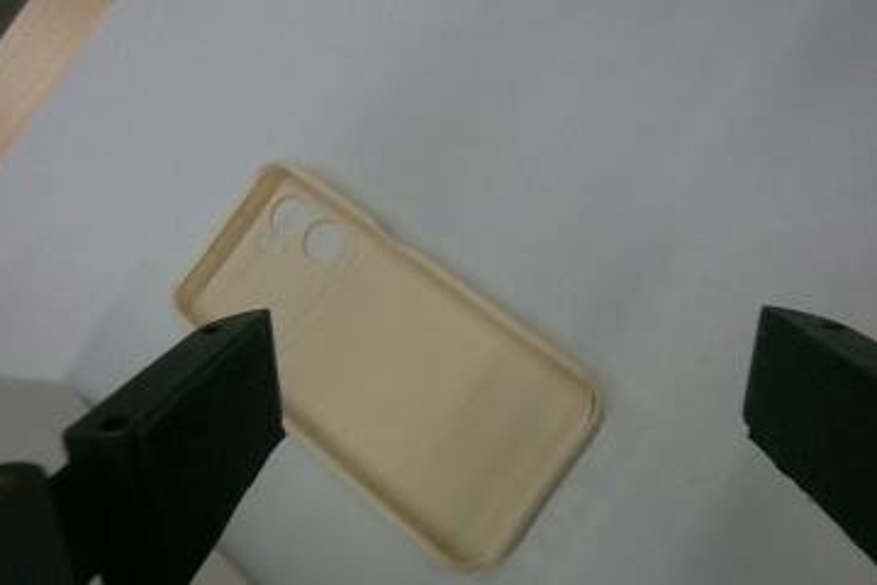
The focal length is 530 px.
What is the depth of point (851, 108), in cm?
18.6
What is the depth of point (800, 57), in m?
0.194
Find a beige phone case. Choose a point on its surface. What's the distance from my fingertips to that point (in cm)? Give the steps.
Where the fingertips would meet: at (514, 328), depth ≈ 11.4 cm
Beige phone case: at (393, 391), depth ≈ 20.2 cm
Ahead = object depth - fingertip depth = 20.2 - 11.4 = 8.8 cm
Right of the fingertips ≈ -3.9 cm
Down from the fingertips ≈ 3.0 cm
Total distance = sqrt(ahead^2 + right^2 + down^2) = sqrt(8.8^2 + (-3.9)^2 + 3.0^2) = 10.1 cm
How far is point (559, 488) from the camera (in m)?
0.182
